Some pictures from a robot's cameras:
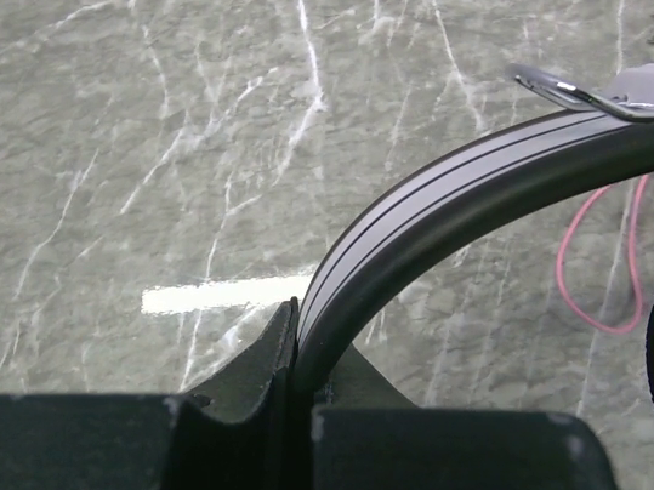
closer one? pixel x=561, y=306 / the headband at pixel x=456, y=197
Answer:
The headband at pixel x=456, y=197
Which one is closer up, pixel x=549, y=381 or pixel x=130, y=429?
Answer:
Pixel x=130, y=429
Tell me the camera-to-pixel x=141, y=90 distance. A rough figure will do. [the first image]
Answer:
390 mm
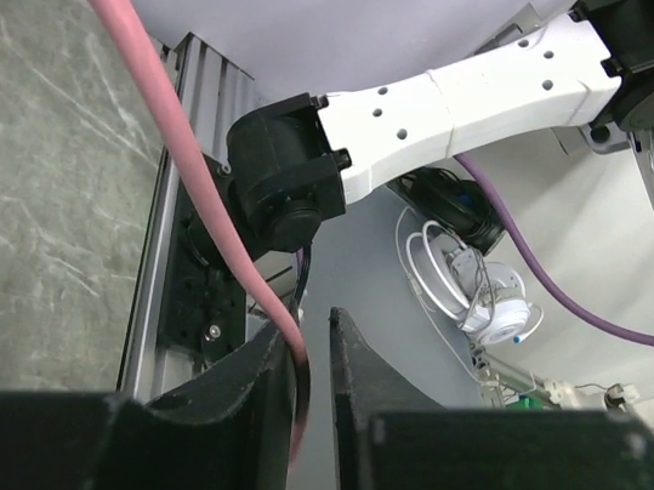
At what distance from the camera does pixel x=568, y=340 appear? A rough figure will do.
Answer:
1569 mm
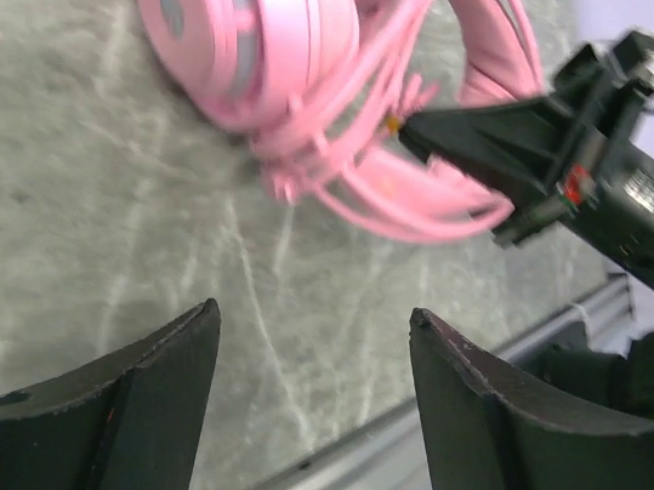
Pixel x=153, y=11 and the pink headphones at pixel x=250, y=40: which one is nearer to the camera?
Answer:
The pink headphones at pixel x=250, y=40
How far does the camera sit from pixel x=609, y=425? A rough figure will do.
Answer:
58 mm
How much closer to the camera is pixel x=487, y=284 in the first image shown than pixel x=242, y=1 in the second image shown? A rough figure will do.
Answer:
187 mm
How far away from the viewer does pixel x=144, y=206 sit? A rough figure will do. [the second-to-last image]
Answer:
381 mm
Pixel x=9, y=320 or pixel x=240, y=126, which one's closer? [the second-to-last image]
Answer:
Pixel x=9, y=320
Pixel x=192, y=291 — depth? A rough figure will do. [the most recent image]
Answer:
226 mm
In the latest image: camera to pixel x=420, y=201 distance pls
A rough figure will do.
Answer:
219 mm
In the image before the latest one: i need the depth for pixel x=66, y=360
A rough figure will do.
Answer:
277 mm
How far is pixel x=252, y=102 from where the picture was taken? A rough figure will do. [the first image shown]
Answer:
384 mm
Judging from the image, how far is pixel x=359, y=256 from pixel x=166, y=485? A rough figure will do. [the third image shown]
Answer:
212 mm
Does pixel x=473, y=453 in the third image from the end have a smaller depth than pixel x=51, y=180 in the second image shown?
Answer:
Yes
